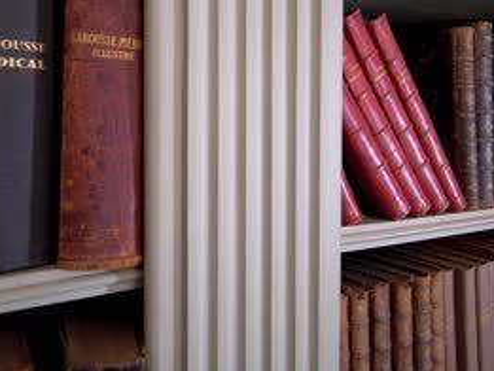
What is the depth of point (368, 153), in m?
0.61
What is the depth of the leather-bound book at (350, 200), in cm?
58.4
